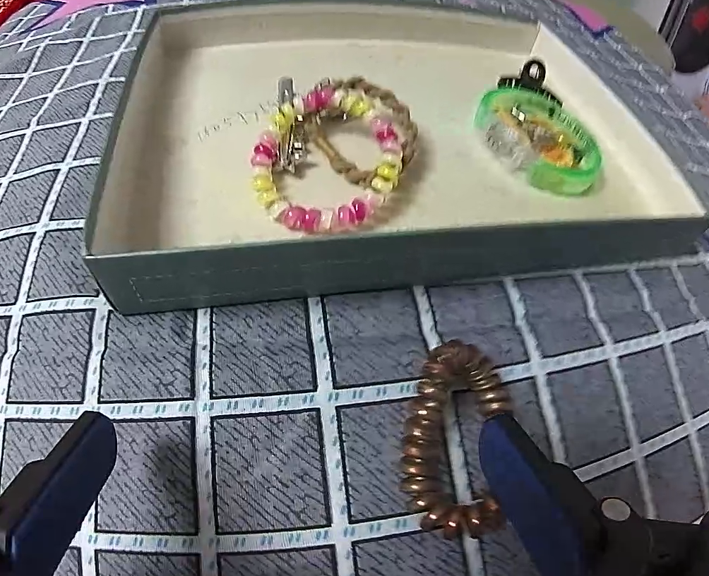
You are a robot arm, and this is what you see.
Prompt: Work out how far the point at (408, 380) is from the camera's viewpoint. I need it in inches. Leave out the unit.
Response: 5.5

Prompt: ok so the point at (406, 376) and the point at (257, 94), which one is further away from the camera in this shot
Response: point at (257, 94)

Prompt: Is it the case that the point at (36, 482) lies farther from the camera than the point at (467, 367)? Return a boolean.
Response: False

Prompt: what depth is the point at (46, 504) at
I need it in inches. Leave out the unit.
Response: 2.4

